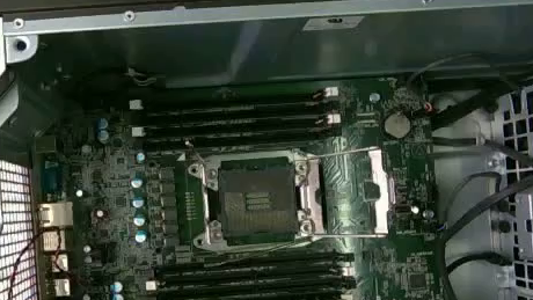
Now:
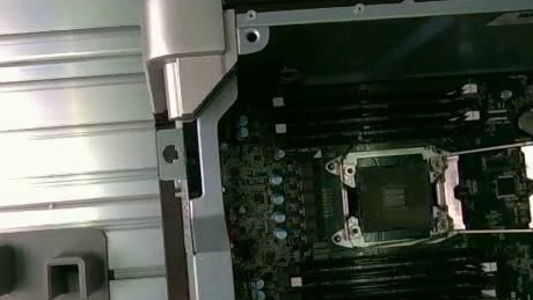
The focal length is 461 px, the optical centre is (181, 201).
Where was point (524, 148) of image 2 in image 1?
[372, 153]
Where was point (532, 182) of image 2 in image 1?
[377, 187]
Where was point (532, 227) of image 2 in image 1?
[377, 232]
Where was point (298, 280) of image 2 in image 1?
[152, 284]
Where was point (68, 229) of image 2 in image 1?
out of view
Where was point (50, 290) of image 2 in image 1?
out of view
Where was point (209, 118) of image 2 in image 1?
out of view
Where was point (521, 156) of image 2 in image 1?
[372, 161]
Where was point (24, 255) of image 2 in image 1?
out of view
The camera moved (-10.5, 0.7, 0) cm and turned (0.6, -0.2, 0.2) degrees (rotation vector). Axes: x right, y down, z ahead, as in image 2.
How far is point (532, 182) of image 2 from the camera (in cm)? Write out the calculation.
Match in image 1: (377, 187)
Lens distortion: small
Without the rotation = (377, 187) rotated by (-0.6, 0.2, -0.2) degrees = (379, 191)
Shift in x = 379 - 532 = -153 px
Pixels from centre = 379 - 181 = 198 px
Depth = (focal length * move right - pixels from centre * move ahead) / shift = (461 * (-10.5) - 198 * 0) / (-153) = (-4840.5 - 0) / (-153) = -4840.5 / (-153) = 31.6 cm
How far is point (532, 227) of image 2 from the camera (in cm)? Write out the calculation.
Match in image 1: (377, 232)
Lens distortion: small
Without the rotation = (377, 232) rotated by (-0.6, 0.2, -0.2) degrees = (379, 236)
Shift in x = 379 - 532 = -153 px
Pixels from centre = 379 - 181 = 198 px
Depth = (focal length * move right - pixels from centre * move ahead) / shift = (461 * (-10.5) - 198 * 0) / (-153) = (-4840.5 - 0) / (-153) = -4840.5 / (-153) = 31.6 cm
